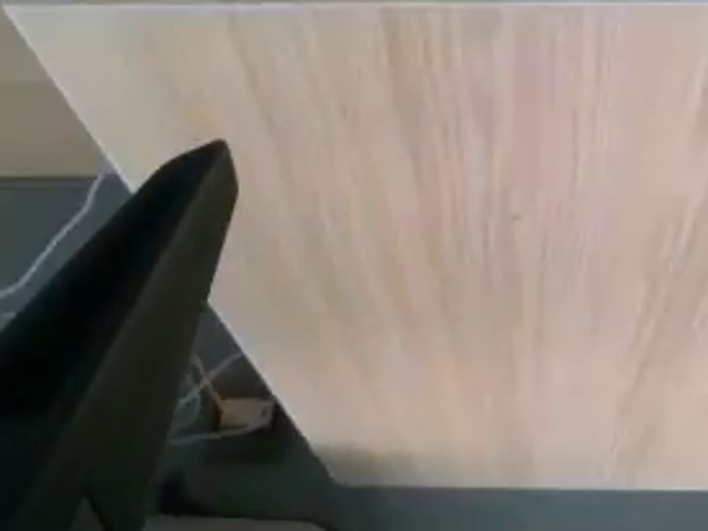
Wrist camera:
The distance between the lens and pixel (386, 229) is 54.2 cm.
The distance between the lens and pixel (493, 345) is 70.0 cm.
The distance between the lens and pixel (339, 219) is 53.6 cm.
The distance between the lens and pixel (419, 296) is 62.8 cm.
The distance between the lens and pixel (198, 421) is 119.8 cm.
The distance between the lens and pixel (493, 506) is 103.6 cm.
Pixel (250, 388) sits 119.8 cm from the camera.
